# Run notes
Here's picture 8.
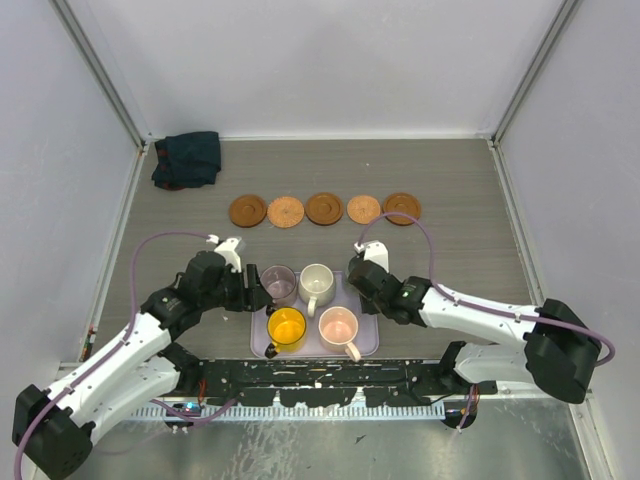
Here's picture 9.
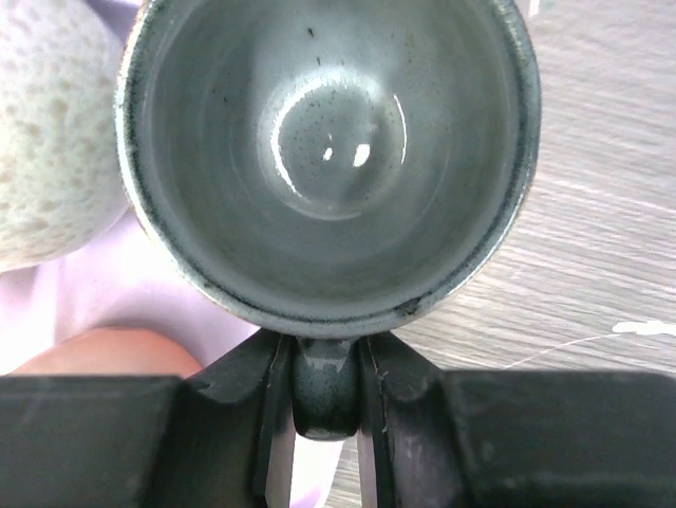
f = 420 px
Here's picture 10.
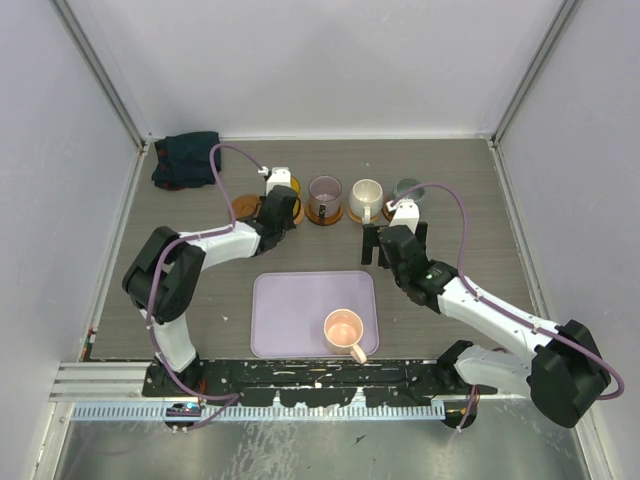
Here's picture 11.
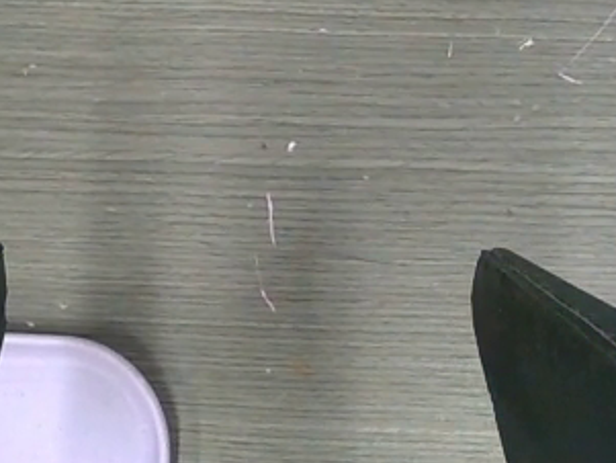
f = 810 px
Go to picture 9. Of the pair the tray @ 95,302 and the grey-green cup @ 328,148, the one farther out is the tray.
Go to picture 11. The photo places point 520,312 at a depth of 0.127m.
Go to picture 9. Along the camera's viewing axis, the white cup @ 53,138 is 0.103m out.
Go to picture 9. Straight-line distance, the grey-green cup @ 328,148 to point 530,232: 0.105m.
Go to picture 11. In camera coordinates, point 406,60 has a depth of 0.271m.
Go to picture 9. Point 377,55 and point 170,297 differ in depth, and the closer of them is point 377,55.
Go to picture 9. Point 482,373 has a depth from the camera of 0.035m.
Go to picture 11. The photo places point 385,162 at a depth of 0.268m.
